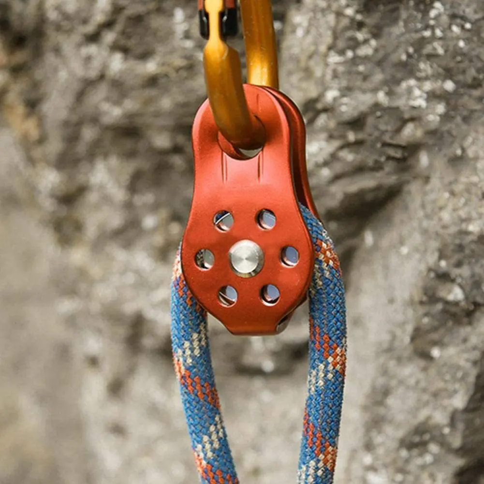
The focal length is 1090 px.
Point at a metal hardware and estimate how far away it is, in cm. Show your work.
Location: (245, 210)
Opposite edges: (245, 86), (251, 332)
Size in the image = √((251 − 245)² + (332 − 86)²) = 246 px
Real size ≈ 7.9 cm
Distance = focal length × real size ÷ size in the image = 1090 × 7.9 ÷ 246 = 35.0 cm
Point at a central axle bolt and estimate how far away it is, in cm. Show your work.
Location: (246, 258)
Opposite edges: (240, 241), (253, 276)
Size in the image = √((253 − 240)² + (276 − 241)²) = 37 px
Real size ≈ 1.2 cm
Distance = focal length × real size ÷ size in the image = 1090 × 1.2 ÷ 37 = 35.4 cm
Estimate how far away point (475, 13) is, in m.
0.418
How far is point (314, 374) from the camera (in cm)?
35.5
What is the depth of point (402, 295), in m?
0.462
